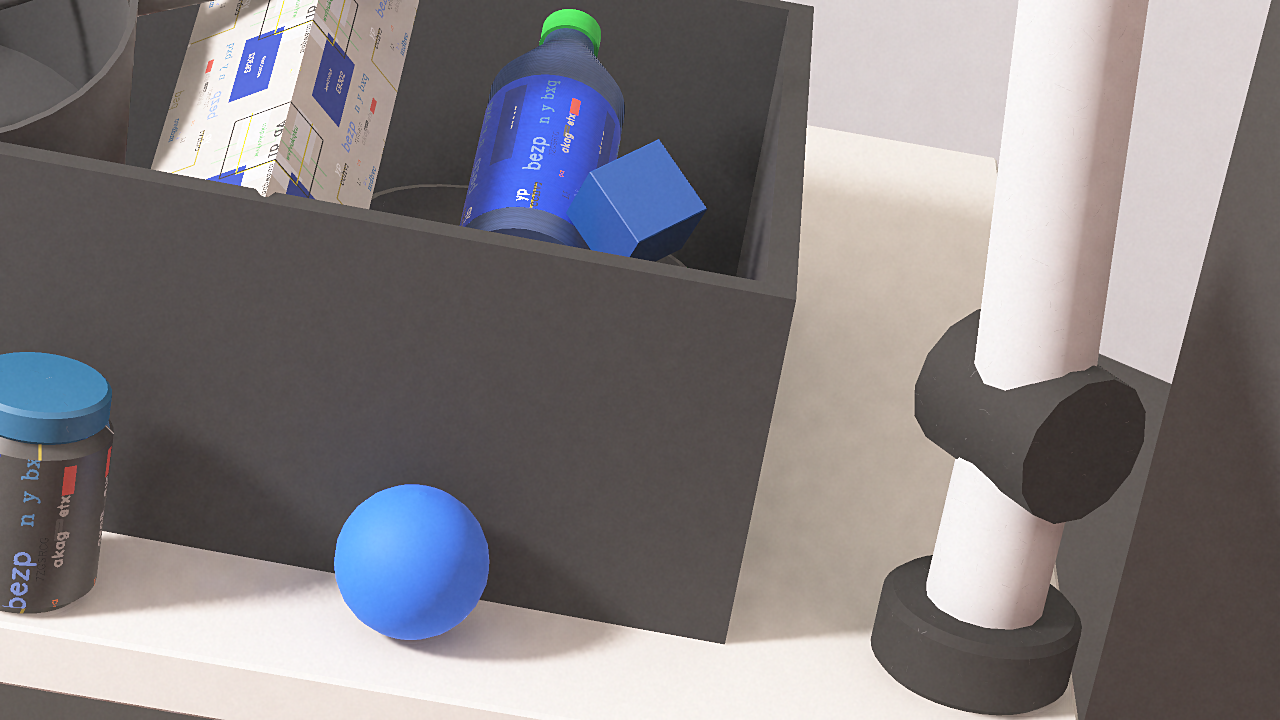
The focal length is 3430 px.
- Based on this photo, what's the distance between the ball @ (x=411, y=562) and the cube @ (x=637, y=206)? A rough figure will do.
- about 0.2 m
